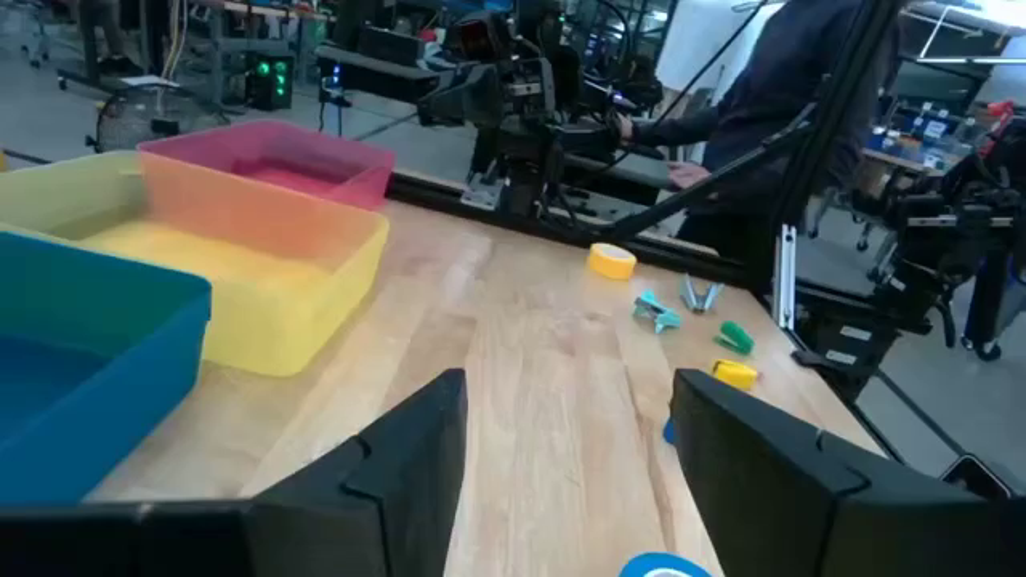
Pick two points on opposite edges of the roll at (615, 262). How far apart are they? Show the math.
Real span ≈ 5.7 cm
Opposite edges: (590, 254), (632, 268)
Span in pixels = √((632 − 590)² + (268 − 254)²) = 44 px
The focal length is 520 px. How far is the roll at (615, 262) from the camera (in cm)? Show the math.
Depth = focal length × real span / span in pixels = 520 × 5.7 / 44 = 67.4 cm
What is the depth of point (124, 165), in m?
0.463
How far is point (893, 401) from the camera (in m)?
2.695
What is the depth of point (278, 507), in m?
0.040
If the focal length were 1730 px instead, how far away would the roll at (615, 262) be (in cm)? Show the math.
Depth = focal length × real span / span in pixels = 1730 × 5.7 / 44 = 224.1 cm
